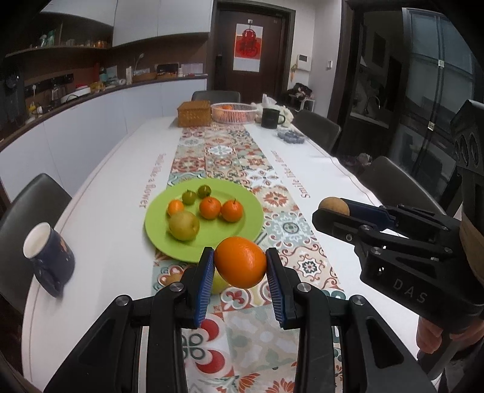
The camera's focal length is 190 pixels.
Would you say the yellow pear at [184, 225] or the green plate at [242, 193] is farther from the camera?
The green plate.
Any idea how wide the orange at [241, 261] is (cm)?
3.4 centimetres.
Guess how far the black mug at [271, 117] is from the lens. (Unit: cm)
82.6 centimetres.
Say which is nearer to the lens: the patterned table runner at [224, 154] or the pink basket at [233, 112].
The patterned table runner.
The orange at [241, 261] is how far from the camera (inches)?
4.1 inches.
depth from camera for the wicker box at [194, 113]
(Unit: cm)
77.1 centimetres.
